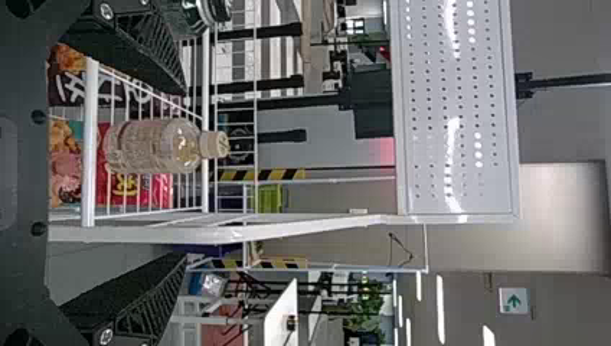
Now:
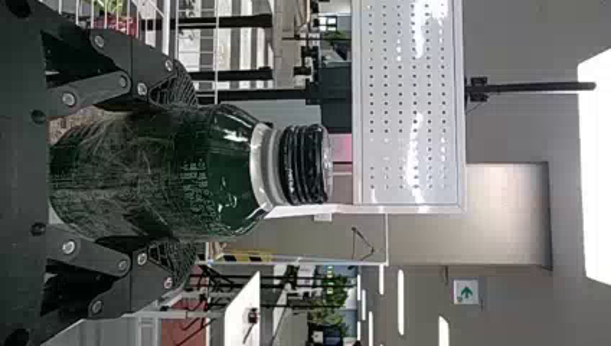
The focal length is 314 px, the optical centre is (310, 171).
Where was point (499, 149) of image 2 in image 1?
[545, 147]
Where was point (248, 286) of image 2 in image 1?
[286, 293]
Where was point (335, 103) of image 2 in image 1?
[368, 107]
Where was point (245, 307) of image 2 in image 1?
[283, 315]
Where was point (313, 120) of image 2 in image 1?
[347, 125]
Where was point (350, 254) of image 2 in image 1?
[388, 260]
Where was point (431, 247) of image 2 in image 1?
[474, 253]
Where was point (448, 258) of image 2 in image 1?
[493, 265]
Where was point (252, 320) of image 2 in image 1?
[291, 328]
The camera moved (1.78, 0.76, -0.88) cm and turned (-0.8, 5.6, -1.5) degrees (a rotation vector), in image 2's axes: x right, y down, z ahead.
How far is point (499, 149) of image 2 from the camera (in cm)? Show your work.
Same point in image 1: (545, 147)
Lens distortion: small
With the camera's turn undone = (545, 147) rotated by (0.8, -5.6, 1.5) degrees = (501, 150)
Shift in x = 501 - 499 = 2 px, too small to triangulate
Estimated depth ~ 254.5 cm
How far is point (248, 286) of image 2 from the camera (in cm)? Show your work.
Same point in image 1: (286, 293)
Lens distortion: small
With the camera's turn undone = (286, 293) rotated by (0.8, -5.6, 1.5) degrees = (252, 288)
Shift in x = 252 - 248 = 4 px, too small to triangulate
Estimated depth ~ 152.2 cm
